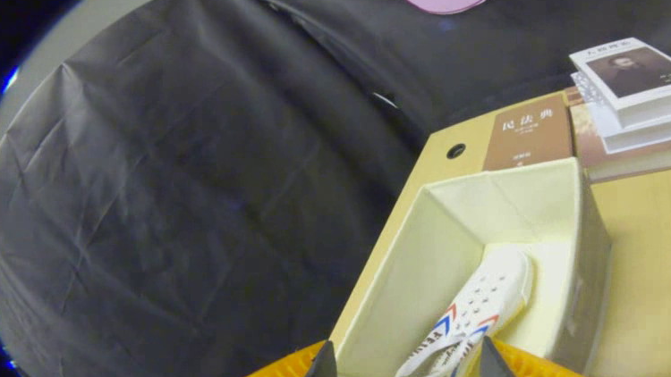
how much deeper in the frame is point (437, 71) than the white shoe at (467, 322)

~61.3 centimeters

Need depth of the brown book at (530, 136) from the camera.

~45.6 centimeters

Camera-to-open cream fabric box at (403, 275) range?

~31.4 centimeters

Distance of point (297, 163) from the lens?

~89.2 centimeters

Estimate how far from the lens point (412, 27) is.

~79.0 centimeters

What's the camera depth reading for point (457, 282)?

~34.7 centimeters

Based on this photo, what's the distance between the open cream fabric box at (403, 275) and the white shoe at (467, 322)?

~9.6 centimeters

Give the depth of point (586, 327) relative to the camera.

~14.8 centimeters

